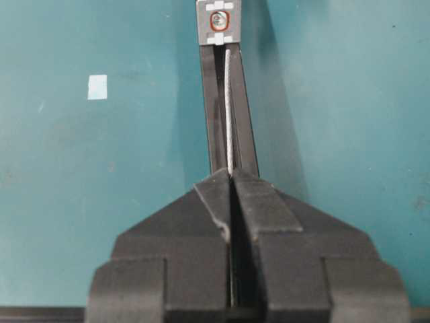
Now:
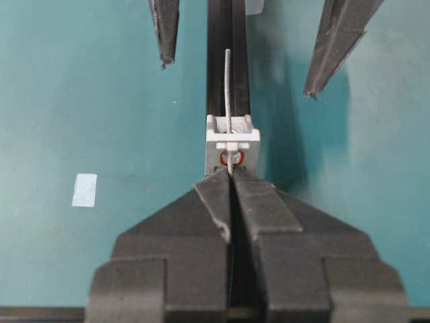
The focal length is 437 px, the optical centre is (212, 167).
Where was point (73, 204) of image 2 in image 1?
[89, 97]
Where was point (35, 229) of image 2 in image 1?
[58, 118]
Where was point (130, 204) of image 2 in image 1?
[138, 94]
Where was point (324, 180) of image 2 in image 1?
[301, 65]
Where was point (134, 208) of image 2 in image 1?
[141, 97]
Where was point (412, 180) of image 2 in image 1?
[376, 58]
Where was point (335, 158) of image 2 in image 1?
[310, 48]
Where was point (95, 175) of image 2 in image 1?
[105, 75]
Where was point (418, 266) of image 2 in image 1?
[386, 121]
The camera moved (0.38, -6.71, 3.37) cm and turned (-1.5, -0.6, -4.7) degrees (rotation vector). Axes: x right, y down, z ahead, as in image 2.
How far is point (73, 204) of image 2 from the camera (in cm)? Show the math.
Match in image 1: (89, 97)
Lens distortion: small
With the camera's turn undone = (89, 97) rotated by (1.5, 0.6, 4.7) degrees = (100, 76)
Parallax in y = 76 − 204 = -128 px
Pixels from centre = 76 − 167 = -91 px
Depth = (focal length × move down − pixels from centre × move ahead) / parallax = (437 × (-6.71) − (-91) × 3.37) / (-128) = (-2932.27 − (-306.67)) / (-128) = -2625.6 / (-128) = 20.5 cm
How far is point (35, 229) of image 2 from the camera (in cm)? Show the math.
Match in image 1: (58, 118)
Lens distortion: small
With the camera's turn undone = (58, 118) rotated by (1.5, 0.6, 4.7) degrees = (68, 94)
Parallax in y = 94 − 229 = -135 px
Pixels from centre = 94 − 167 = -73 px
Depth = (focal length × move down − pixels from centre × move ahead) / parallax = (437 × (-6.71) − (-73) × 3.37) / (-135) = (-2932.27 − (-246.01)) / (-135) = -2686.26 / (-135) = 19.9 cm
